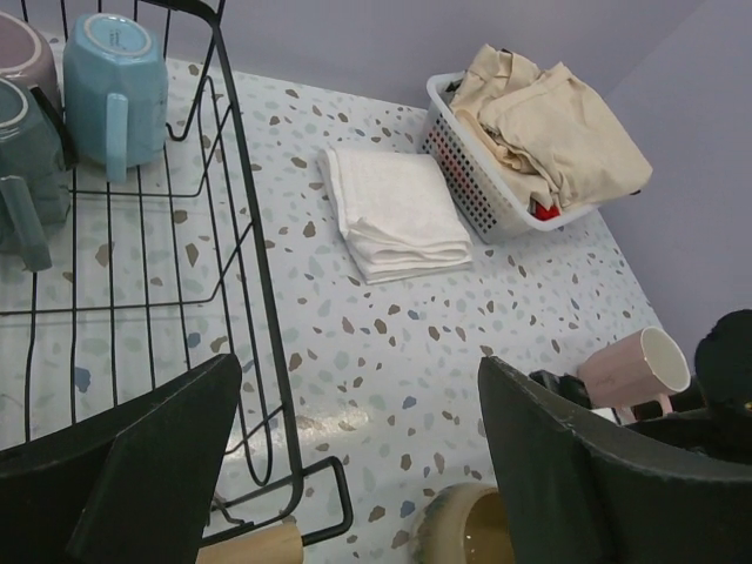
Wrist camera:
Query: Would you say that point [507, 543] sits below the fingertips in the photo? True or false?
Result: True.
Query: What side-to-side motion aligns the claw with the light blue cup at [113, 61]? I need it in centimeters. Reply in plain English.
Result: The left/right gap between the gripper fingers and the light blue cup at [113, 61] measures 20 cm left.
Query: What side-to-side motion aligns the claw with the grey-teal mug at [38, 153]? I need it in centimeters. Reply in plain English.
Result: The left/right gap between the gripper fingers and the grey-teal mug at [38, 153] measures 22 cm left.
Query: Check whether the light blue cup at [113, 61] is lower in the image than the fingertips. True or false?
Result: False.
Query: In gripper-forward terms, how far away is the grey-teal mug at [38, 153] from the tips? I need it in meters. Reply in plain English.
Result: The forward distance from the fingertips along the approach axis to the grey-teal mug at [38, 153] is 0.19 m.
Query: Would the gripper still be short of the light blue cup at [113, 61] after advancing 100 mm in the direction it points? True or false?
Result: true
